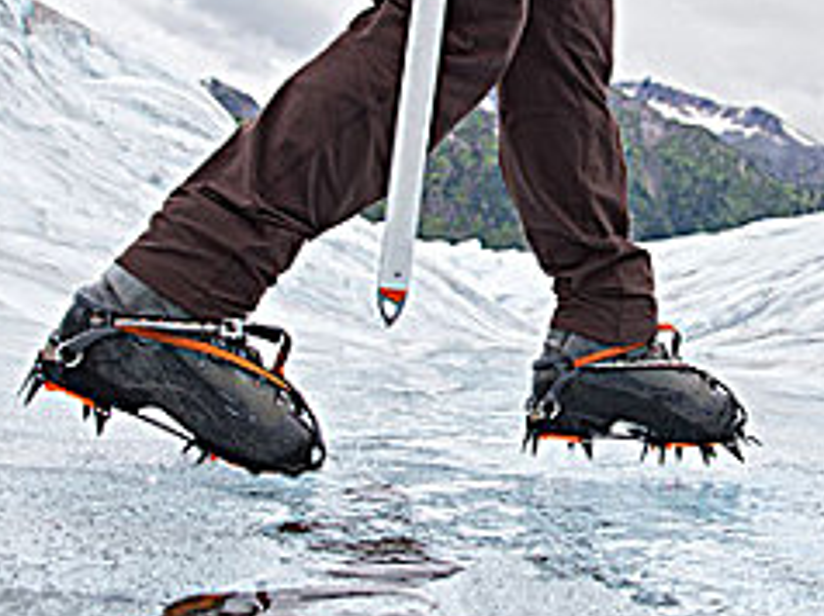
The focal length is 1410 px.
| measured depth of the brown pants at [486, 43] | 1.565 meters |
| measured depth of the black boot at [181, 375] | 1.437 meters |
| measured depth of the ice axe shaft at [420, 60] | 1.450 meters |
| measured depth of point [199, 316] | 1.467 meters |
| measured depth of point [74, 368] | 1.443 meters |
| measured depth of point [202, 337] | 1.470 meters |
